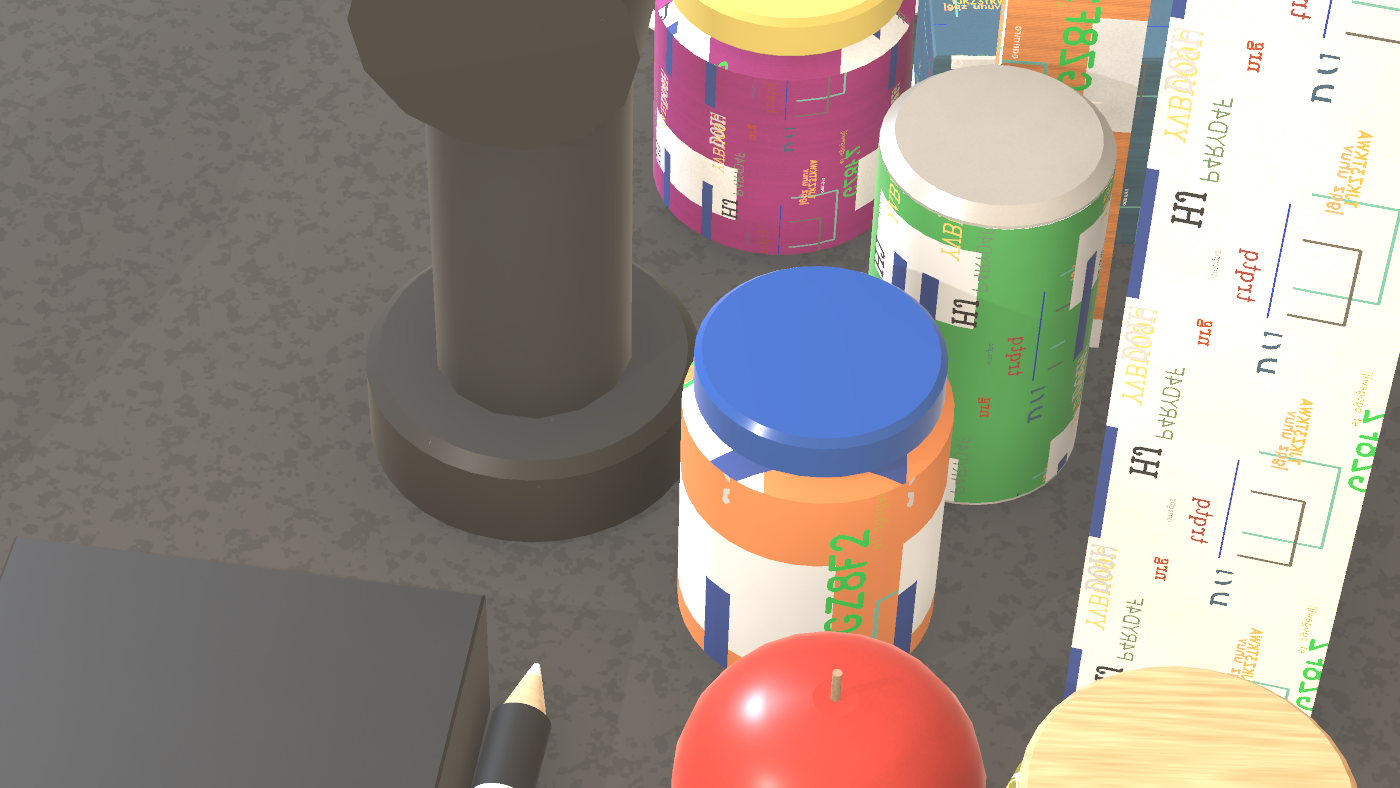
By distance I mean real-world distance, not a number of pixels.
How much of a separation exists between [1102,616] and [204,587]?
0.241m

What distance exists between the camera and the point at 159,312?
41.67 inches

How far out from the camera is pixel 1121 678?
32.63 inches

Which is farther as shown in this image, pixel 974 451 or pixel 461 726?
pixel 974 451

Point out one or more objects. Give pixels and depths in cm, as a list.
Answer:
- can (999, 258): 93.1 cm

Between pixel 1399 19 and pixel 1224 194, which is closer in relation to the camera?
pixel 1399 19

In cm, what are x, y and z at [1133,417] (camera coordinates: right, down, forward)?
(10.8, 0.6, 84.9)

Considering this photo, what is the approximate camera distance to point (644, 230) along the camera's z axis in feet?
3.569

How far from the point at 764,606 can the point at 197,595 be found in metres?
0.154

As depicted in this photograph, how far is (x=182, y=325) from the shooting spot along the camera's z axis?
1.055m

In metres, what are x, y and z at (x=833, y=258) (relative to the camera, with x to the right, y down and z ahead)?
(0.042, -0.043, 1.081)

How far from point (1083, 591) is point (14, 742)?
28.2cm

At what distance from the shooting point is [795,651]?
878 mm

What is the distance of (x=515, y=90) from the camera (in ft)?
2.870

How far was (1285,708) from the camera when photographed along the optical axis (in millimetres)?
823

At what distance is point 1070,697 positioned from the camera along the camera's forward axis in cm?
82.6

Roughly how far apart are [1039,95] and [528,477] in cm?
18.1

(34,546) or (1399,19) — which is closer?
(1399,19)
